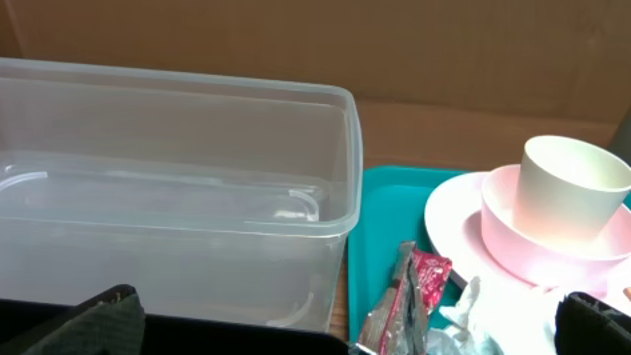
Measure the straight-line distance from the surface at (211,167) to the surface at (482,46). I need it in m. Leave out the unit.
0.386
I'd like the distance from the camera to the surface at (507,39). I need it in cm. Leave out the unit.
54.7
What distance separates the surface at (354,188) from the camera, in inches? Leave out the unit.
9.5
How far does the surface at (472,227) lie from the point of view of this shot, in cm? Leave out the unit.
36.8
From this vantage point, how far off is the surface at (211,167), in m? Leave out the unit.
0.421
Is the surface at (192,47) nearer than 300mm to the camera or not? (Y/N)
N.
